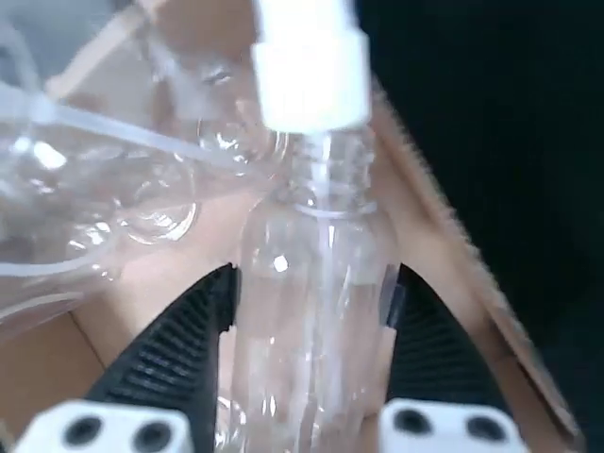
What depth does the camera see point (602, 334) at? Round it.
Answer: 14 cm
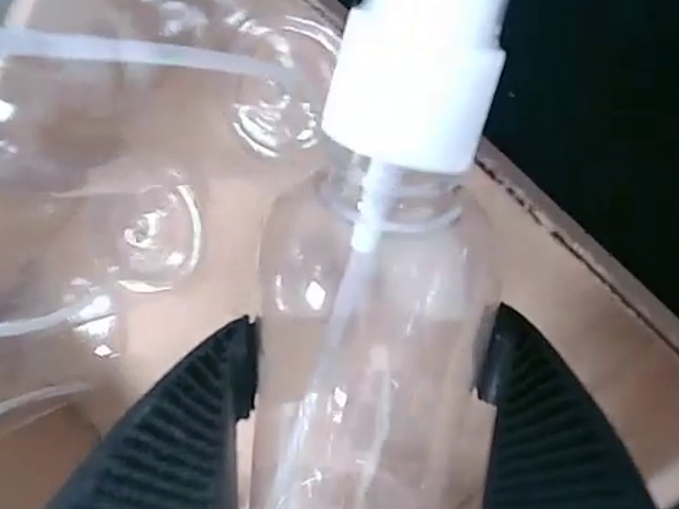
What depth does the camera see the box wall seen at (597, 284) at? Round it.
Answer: 15 cm
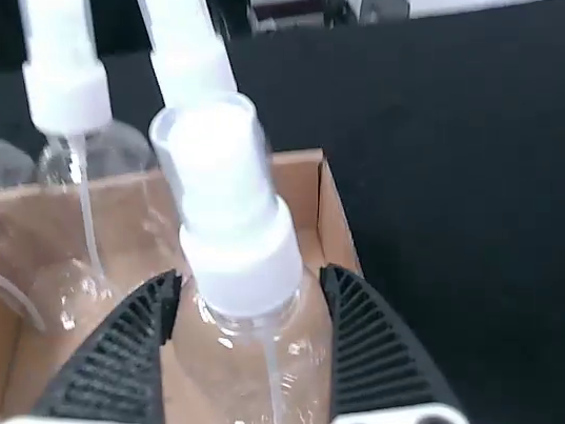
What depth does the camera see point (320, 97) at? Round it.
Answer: 33 cm
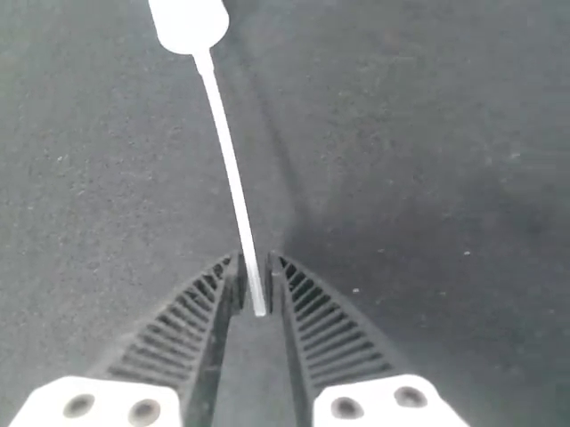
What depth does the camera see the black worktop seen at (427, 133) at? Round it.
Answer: 12 cm
